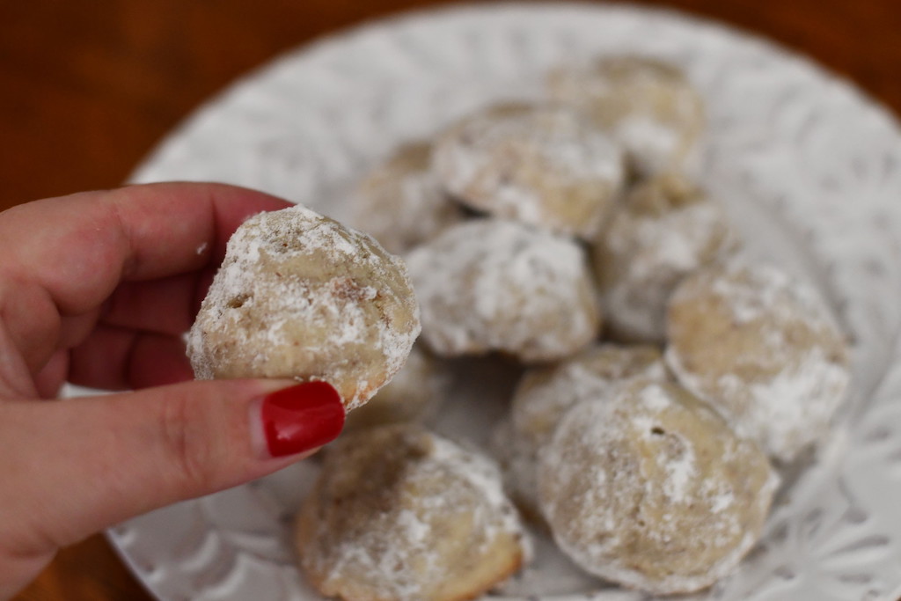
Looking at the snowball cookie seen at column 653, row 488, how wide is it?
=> 42 mm
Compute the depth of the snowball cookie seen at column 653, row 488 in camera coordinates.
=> 217 mm
